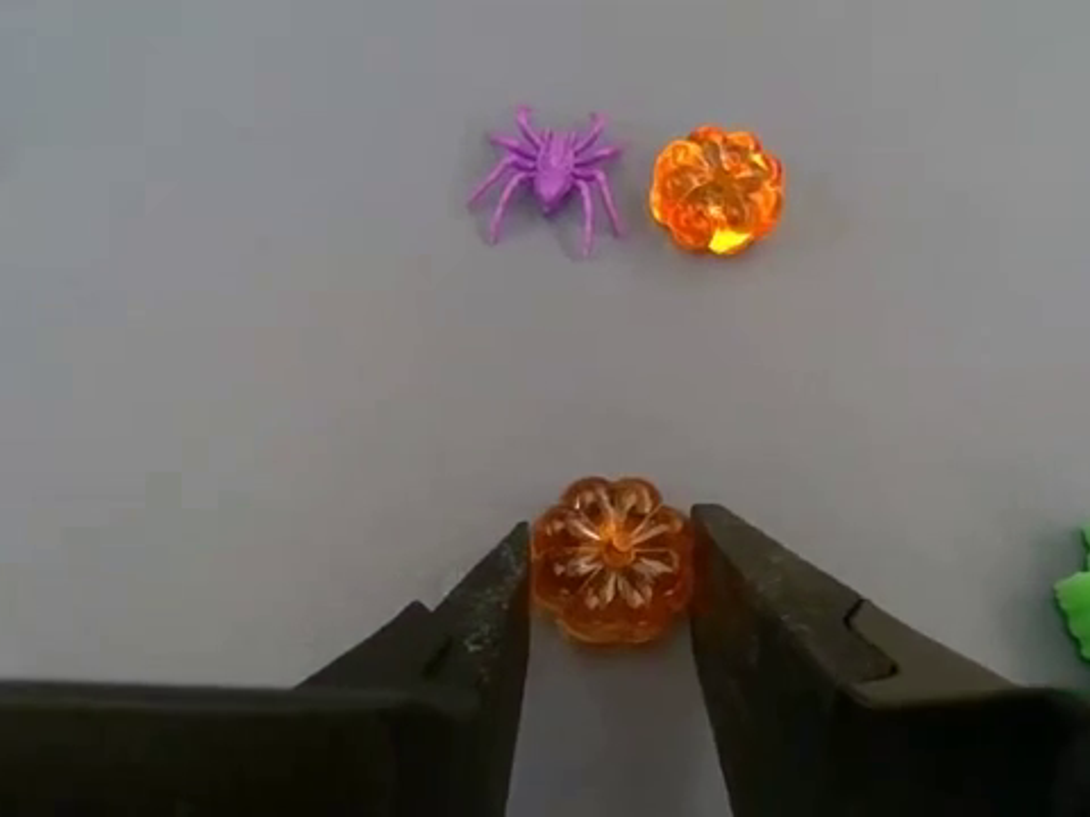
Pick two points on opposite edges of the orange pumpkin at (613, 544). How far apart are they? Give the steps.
True span ~ 2.3 cm
Endpoints: (613, 479), (613, 645)
Apparent span = 645 - 479 = 166 px
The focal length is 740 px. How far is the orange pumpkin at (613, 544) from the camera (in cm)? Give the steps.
Depth = focal length * true span / apparent span = 740 * 2.3 / 166 = 10.3 cm
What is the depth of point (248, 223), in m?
0.130
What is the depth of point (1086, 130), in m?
0.144
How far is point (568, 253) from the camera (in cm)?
13.0
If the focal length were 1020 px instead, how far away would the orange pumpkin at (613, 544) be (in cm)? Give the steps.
Depth = focal length * true span / apparent span = 1020 * 2.3 / 166 = 14.1 cm
